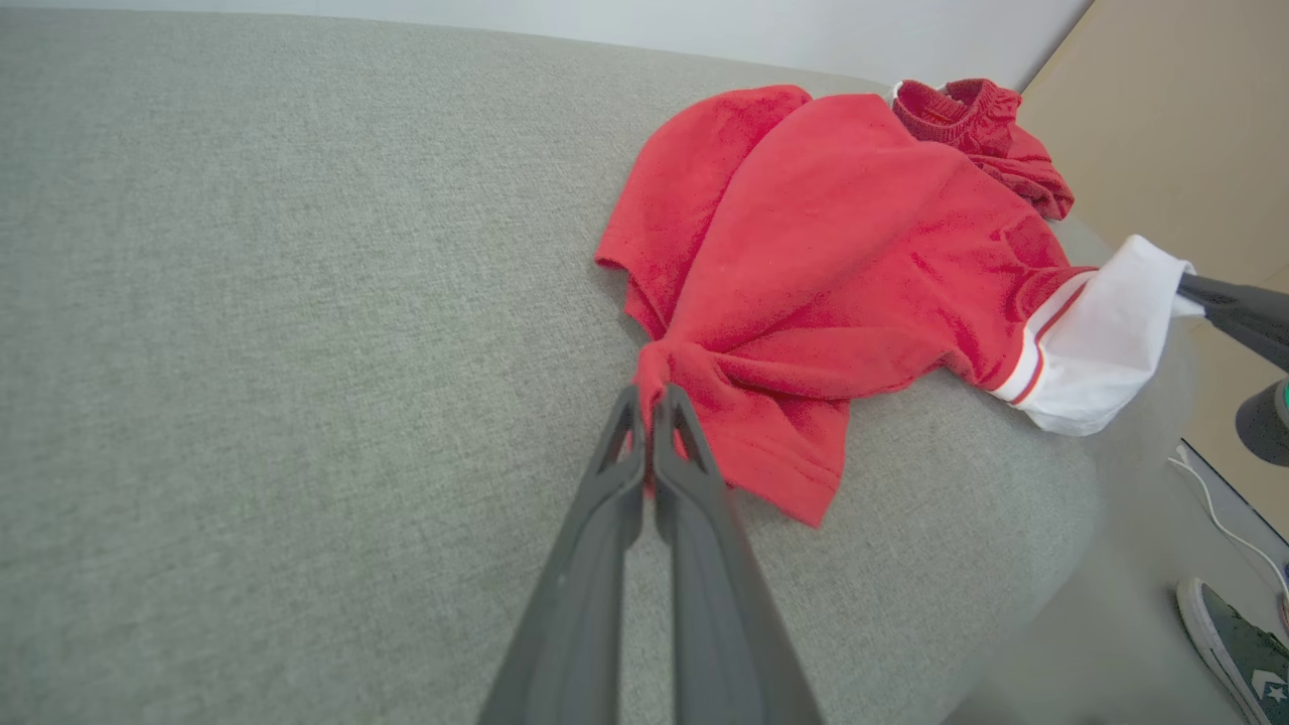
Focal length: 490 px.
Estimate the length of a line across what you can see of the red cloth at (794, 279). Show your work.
Physical span ≈ 16.8 cm
Opposite edges: (637, 158), (919, 375)
Span in the image = √((919 − 637)² + (375 − 158)²) = 356 px
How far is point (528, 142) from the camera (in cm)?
24.3
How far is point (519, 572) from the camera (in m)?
0.137
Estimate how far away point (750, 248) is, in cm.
20.3
